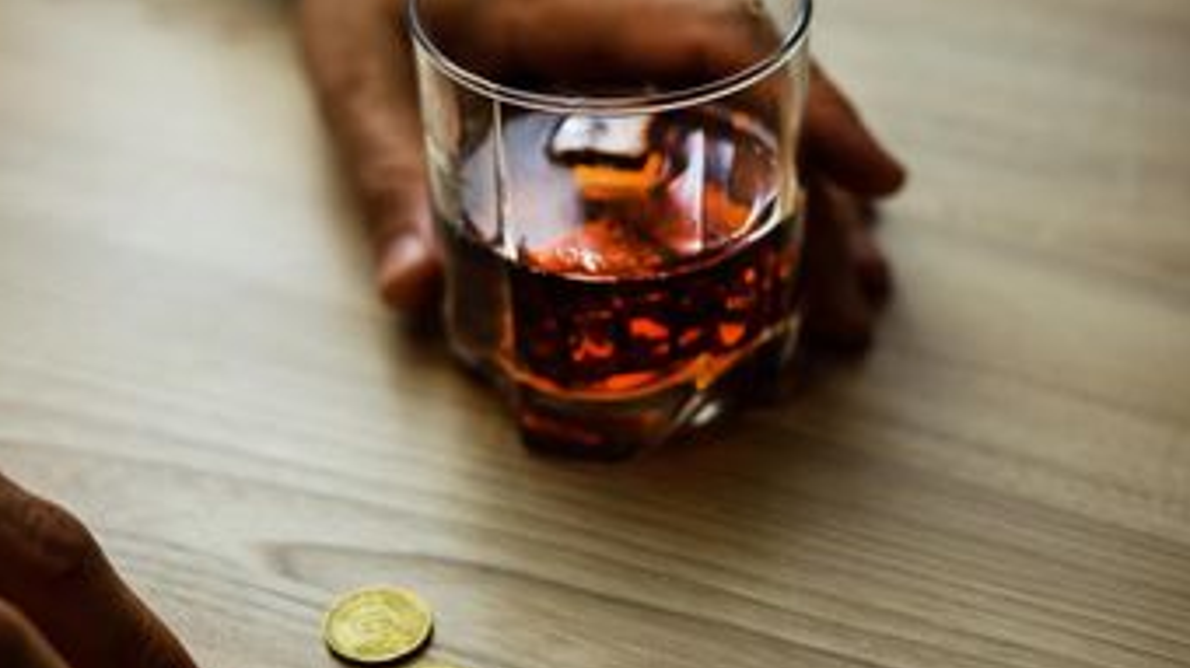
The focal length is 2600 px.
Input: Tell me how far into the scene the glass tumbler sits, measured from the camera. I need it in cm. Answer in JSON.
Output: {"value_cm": 53.3}
